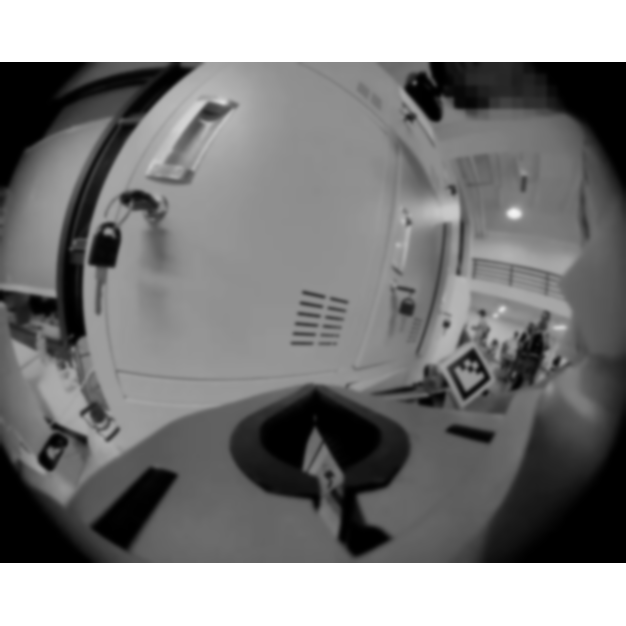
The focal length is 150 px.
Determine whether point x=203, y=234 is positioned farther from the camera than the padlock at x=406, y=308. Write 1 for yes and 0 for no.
0
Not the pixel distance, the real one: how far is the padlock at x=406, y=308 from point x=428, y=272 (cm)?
Approximately 19.3 centimeters.
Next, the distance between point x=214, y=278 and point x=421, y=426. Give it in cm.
Approximately 15.4 centimeters.
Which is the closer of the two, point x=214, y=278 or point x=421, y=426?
Point x=421, y=426.
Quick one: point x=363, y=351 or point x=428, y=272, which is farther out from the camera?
Point x=428, y=272.
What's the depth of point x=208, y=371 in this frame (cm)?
Approximately 11.5 centimeters.
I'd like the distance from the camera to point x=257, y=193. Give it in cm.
Approximately 10.0 centimeters.
